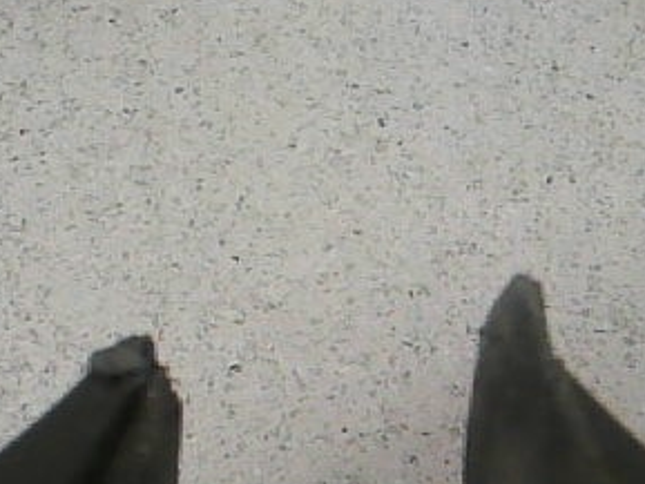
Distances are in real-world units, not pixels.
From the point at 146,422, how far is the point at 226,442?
23.3cm

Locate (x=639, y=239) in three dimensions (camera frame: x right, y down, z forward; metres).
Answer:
(0.107, -0.001, 0.367)

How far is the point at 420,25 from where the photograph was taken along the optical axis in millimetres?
405

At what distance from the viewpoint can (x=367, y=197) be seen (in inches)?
14.69

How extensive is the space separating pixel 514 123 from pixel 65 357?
0.172m

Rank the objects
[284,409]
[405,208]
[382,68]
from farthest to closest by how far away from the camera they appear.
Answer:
1. [382,68]
2. [405,208]
3. [284,409]

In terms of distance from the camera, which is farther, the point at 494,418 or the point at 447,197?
the point at 447,197

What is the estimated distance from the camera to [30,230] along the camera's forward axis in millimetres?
367

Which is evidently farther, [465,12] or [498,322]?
[465,12]

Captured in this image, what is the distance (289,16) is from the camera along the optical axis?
1.333ft

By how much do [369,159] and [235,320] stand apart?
0.243ft

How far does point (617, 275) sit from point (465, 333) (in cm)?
5.5

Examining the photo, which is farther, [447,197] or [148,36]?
[148,36]

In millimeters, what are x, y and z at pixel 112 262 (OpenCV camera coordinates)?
(-69, 6, 362)

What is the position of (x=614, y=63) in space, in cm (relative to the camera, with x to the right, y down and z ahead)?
(10.8, -6.6, 39.8)

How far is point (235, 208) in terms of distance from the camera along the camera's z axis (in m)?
0.371

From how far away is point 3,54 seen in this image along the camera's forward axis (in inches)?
15.66

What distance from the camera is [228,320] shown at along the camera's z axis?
13.93 inches

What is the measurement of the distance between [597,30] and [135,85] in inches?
6.78

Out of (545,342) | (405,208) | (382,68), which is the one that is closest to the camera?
(545,342)

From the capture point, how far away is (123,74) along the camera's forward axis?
15.52 inches

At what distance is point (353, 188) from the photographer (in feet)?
1.230

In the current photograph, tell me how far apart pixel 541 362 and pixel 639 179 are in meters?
0.283
